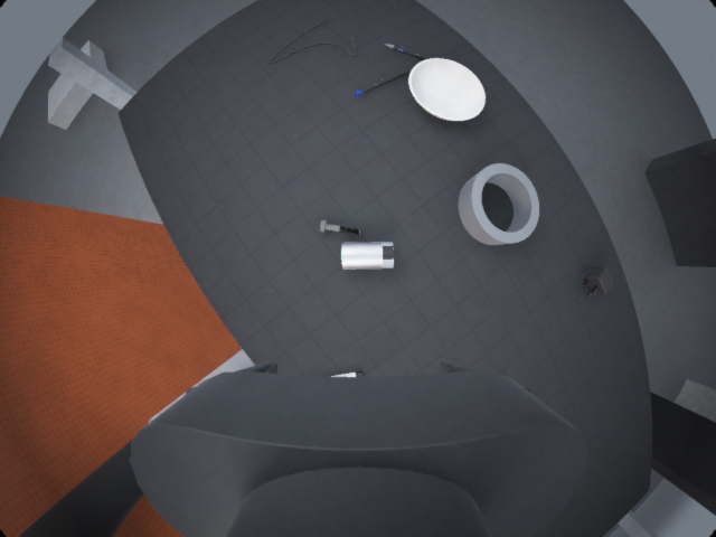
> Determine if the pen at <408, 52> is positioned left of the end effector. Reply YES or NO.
NO
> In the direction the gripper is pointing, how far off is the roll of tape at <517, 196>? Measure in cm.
18.1 centimeters
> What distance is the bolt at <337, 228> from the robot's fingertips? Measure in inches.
8.6 inches
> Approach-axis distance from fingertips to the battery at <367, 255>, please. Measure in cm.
16.9 centimeters
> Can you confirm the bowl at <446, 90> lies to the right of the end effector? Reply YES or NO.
YES
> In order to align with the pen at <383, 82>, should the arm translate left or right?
right
